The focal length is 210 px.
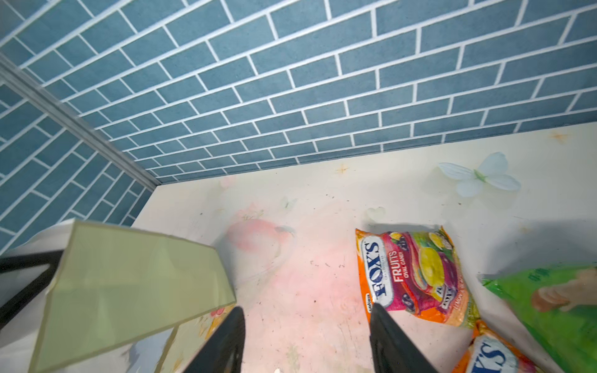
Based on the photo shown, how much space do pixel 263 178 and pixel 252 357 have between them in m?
0.367

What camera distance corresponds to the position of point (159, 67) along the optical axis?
0.430 metres

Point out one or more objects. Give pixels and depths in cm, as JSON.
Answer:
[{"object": "bag", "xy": [129, 277], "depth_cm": 22.6}]

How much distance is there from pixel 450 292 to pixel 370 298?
0.098 metres

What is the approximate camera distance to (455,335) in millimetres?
269

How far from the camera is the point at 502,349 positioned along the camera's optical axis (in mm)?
221

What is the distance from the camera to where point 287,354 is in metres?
0.319

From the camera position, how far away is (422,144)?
47.6cm

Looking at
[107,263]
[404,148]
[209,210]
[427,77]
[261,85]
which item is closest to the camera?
[107,263]

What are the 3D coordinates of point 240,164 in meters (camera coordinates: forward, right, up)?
(0.633, -0.189, 0.085)

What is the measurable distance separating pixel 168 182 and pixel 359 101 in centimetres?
71.7

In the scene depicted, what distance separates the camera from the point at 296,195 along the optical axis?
497 mm

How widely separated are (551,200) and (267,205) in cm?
50.1

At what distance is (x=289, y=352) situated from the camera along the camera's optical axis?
32.0cm

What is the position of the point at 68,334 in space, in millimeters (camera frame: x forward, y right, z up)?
(175, -197, -108)

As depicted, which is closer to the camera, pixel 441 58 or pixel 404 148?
pixel 441 58

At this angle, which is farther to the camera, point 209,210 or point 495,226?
point 209,210

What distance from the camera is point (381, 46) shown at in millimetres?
340
